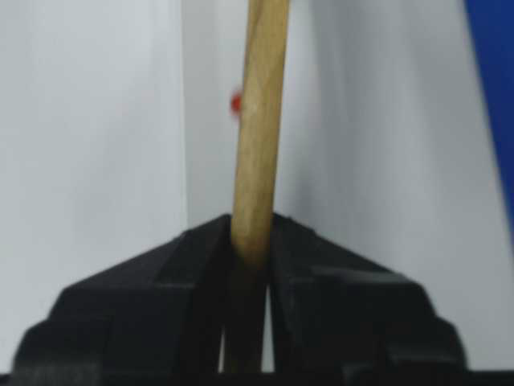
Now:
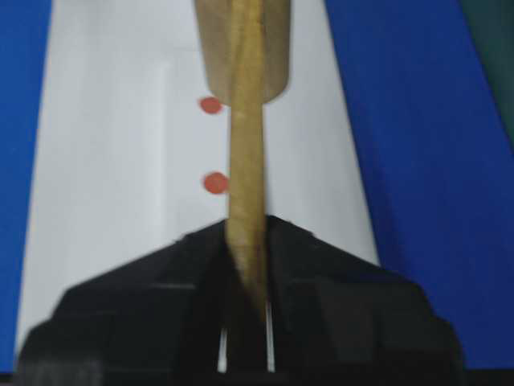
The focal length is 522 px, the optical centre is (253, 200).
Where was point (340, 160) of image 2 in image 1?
[440, 46]
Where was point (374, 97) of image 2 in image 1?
out of view
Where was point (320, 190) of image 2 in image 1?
[406, 97]
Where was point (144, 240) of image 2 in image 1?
[131, 191]
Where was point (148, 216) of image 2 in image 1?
[137, 151]
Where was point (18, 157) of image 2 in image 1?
out of view
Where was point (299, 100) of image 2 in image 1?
out of view
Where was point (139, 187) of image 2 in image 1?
[120, 103]
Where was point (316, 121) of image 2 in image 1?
out of view
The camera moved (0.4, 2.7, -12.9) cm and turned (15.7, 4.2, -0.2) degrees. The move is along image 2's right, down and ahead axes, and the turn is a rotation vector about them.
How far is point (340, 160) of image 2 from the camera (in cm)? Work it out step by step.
Match in image 1: (440, 46)
Lens distortion: small
With the camera's turn undone = (440, 46) rotated by (-15.7, -4.2, 0.2) degrees = (391, 196)
Disparity in x = 391 - 340 = 51 px
Pixels from centre = 391 - 253 = 138 px
Depth = (focal length * move right - pixels from centre * move ahead) / disparity = (522 * 0.4 - 138 * (-12.9)) / 51 = (208.8 - (-1780.2)) / 51 = 1989 / 51 = 39.0 cm
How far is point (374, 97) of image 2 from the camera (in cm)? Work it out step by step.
Match in image 1: out of view, so can't triangulate
Depth: about 42.5 cm
